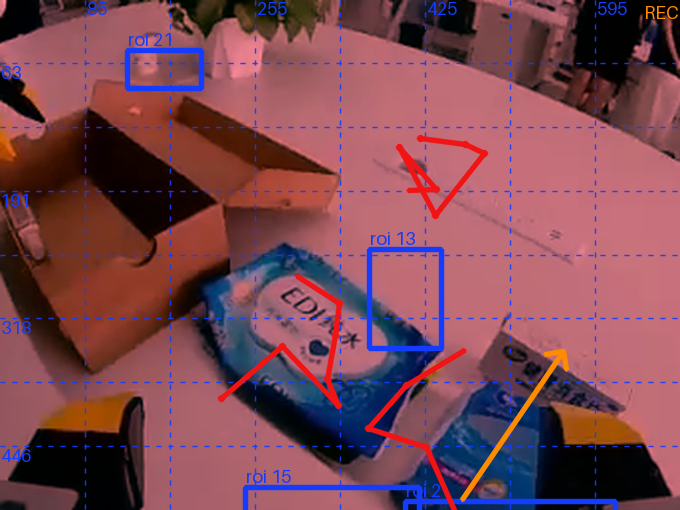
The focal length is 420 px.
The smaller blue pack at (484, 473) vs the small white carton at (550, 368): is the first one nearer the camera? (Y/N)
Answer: Y
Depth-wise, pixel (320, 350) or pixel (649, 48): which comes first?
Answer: Pixel (320, 350)
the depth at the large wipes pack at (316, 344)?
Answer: 0.29 m
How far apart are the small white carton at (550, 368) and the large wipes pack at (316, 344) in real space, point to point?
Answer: 0.17 m
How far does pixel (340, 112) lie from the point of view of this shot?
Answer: 0.68 m
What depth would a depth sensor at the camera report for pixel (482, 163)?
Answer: 0.59 m
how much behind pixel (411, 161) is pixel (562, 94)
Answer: 2.11 m
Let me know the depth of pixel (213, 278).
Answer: 0.35 m
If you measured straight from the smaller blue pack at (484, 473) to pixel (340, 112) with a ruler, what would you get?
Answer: 0.60 m
